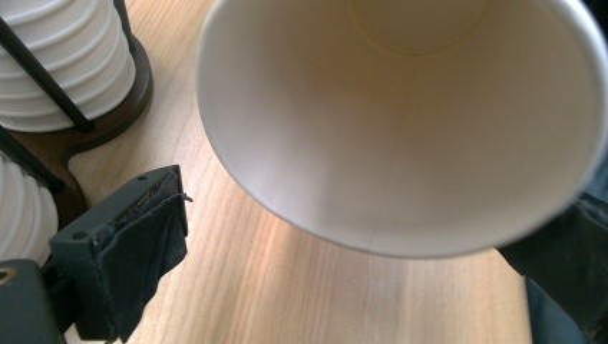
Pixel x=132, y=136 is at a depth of 19.4 centimeters.
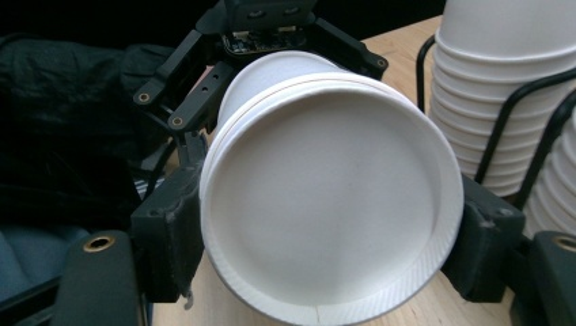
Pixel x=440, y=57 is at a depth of 20.8 centimeters.
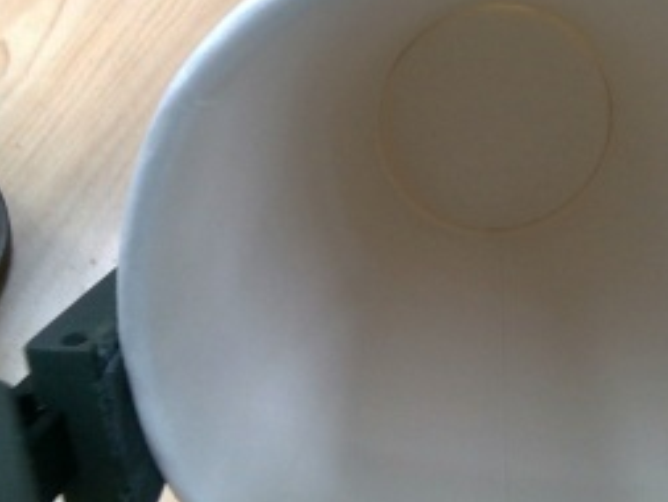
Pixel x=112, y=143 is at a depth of 28.2 centimeters.
